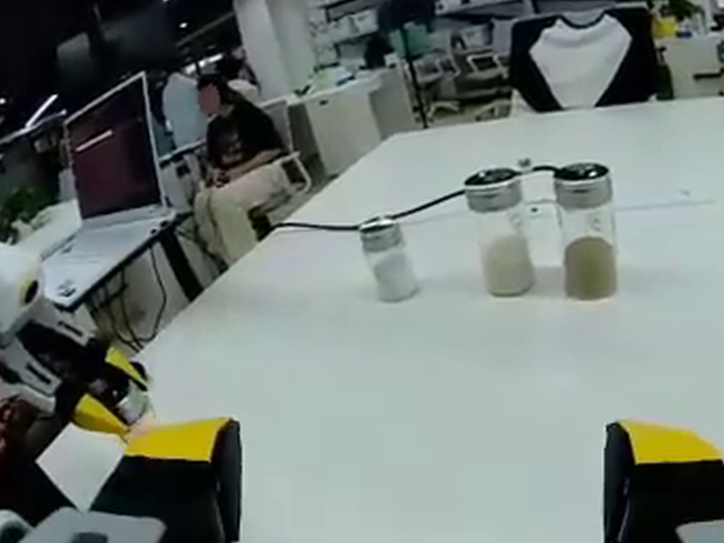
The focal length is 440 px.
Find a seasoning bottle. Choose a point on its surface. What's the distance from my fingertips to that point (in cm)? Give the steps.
Where the fingertips would meet: pixel (459, 406), depth ≈ 12.8 cm
Seasoning bottle: pixel (495, 198), depth ≈ 41.0 cm
Forward = object depth - fingertip depth = 41.0 - 12.8 = 28.2 cm
Right of the fingertips ≈ 5.7 cm
Down from the fingertips ≈ -8.1 cm
Straight-line distance = √(forward² + right² + down²) = √(28.2² + 5.7² + (-8.1)²) = 29.9 cm
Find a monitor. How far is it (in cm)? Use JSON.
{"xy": [112, 139], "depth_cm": 65.1}
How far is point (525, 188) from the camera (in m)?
0.698
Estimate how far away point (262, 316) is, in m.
0.534
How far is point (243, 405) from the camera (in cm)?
38.7
